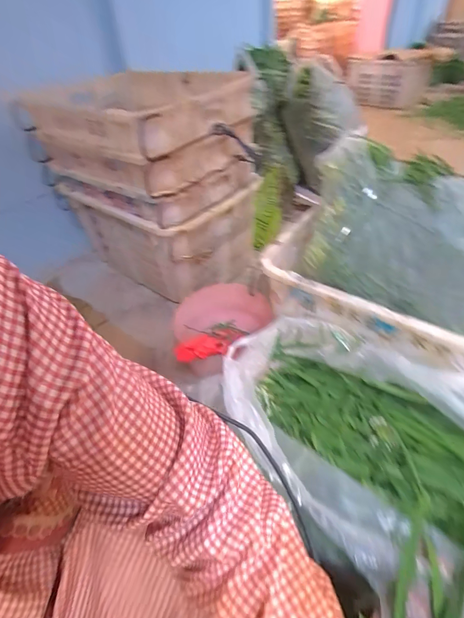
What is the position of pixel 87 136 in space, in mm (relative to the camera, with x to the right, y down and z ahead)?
(-421, -503, 948)

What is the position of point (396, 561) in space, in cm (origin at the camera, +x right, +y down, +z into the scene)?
(18.3, 28.1, 36.3)

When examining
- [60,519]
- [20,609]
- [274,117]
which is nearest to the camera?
[20,609]

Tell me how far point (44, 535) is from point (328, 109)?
1.783m

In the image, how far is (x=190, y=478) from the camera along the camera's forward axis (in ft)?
0.792

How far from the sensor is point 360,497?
44.0cm

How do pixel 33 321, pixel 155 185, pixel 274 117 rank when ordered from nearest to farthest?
pixel 33 321 < pixel 155 185 < pixel 274 117

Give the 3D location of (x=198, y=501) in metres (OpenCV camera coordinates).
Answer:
(-0.024, 0.140, 0.236)

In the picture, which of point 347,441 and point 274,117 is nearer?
point 347,441

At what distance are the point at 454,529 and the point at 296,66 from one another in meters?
2.020

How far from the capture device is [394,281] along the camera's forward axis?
73.8 centimetres

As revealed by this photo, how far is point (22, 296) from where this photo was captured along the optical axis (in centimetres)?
18.6

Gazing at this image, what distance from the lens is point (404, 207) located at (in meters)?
0.716

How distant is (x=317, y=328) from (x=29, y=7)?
66.45 inches

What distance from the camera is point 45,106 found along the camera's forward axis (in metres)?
1.013

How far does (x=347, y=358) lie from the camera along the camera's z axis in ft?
1.914

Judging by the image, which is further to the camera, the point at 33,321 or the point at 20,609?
the point at 20,609

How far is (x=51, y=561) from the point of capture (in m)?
0.329

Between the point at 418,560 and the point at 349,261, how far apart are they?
22.90 inches

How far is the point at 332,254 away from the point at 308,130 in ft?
3.696

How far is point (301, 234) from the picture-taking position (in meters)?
0.944

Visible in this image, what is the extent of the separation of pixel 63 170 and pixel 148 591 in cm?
120.5

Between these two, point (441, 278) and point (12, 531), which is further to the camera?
point (441, 278)
